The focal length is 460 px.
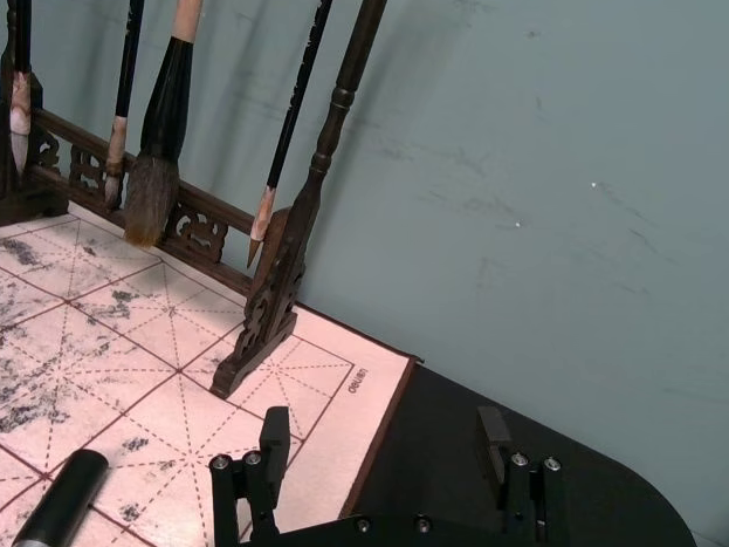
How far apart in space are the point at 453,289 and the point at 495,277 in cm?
3.9

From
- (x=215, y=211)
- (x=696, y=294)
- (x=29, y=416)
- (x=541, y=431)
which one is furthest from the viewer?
(x=541, y=431)

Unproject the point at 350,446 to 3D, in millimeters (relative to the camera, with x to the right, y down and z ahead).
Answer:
(-10, 119, 314)

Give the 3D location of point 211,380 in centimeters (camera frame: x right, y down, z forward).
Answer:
(-10.9, 7.6, 32.5)

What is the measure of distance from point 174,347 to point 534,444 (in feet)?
0.975

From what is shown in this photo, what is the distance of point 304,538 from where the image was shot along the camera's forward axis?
0.103 metres

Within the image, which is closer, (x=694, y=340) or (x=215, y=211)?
(x=215, y=211)

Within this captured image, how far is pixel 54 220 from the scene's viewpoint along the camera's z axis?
1.394 ft

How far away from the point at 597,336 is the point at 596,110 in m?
0.184

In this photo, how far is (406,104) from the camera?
37.8cm

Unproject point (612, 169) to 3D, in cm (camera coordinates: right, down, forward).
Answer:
(18.9, -8.0, 35.1)

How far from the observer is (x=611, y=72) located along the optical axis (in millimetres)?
332

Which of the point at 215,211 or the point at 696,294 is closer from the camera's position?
the point at 215,211

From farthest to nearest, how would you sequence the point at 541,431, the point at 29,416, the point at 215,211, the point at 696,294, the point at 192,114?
1. the point at 192,114
2. the point at 541,431
3. the point at 696,294
4. the point at 215,211
5. the point at 29,416

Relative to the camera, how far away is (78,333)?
31.7cm

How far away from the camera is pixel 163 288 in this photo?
395 mm

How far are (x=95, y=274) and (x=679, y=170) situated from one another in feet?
1.519

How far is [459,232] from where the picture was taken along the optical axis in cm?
39.8

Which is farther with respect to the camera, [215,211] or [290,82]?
[290,82]

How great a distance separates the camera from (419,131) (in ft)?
1.252

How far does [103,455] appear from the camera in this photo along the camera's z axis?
25.1 centimetres

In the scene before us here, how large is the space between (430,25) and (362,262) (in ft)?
0.670

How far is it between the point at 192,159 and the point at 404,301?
24.6 cm
